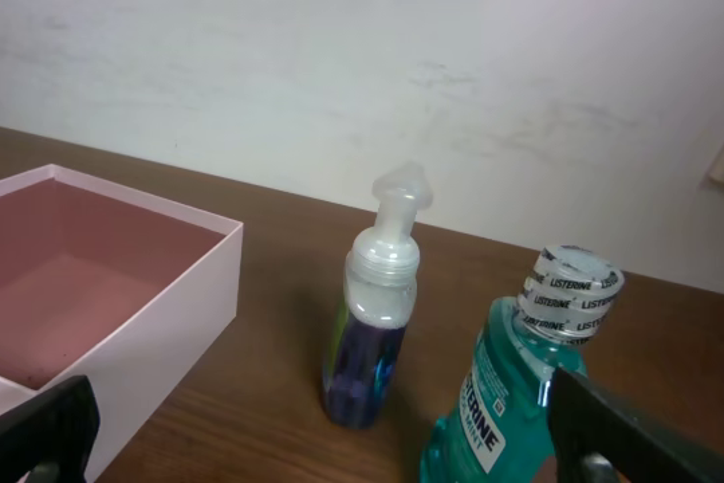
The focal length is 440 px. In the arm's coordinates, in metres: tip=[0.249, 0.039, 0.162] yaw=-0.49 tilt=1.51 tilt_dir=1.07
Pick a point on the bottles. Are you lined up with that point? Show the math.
Bottles: at (377, 322)
Going straight down, the gripper lands: below the picture
Error right in the picture ≈ 0.052 m
Error up in the picture ≈ 0.133 m
Picture right, in the arm's axes = (cos(yaw), sin(yaw)) = (cos(-0.49), sin(-0.49)) = (0.882, -0.471)
Picture up, in the arm's axes = (-sin(yaw), cos(yaw)) = (0.471, 0.882)
Move = error right * picture right + error up * picture up = 0.052 * (0.882, -0.471) + 0.133 * (0.471, 0.882) = (0.109, 0.093) m
New position = tip + move = (0.249, 0.039) + (0.109, 0.093) = (0.358, 0.132) m
Distance to move = sqrt(0.109^2 + 0.093^2) = 0.143 m
Lined up (within 0.02 m)? 0.143 >= 0.02, so no
